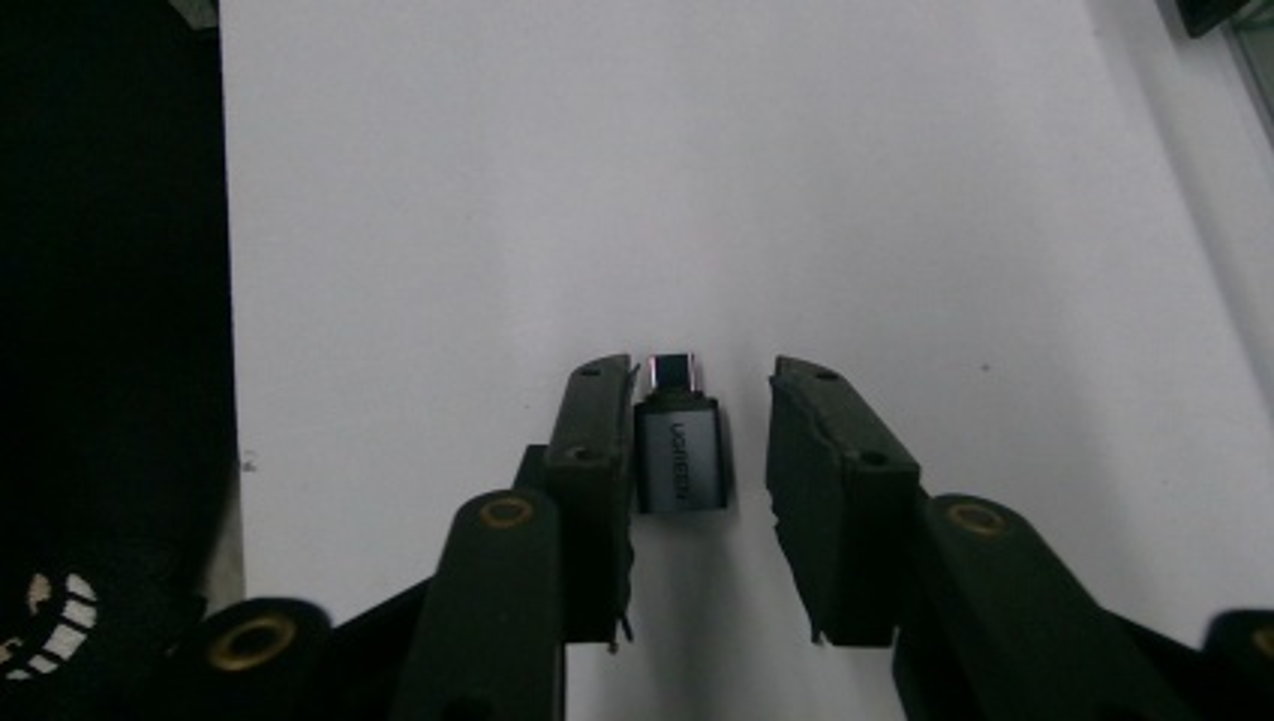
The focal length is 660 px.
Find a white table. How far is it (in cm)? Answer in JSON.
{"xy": [752, 181], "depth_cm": 12.3}
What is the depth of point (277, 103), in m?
0.130
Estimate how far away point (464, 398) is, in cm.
11.6
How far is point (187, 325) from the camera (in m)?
0.152
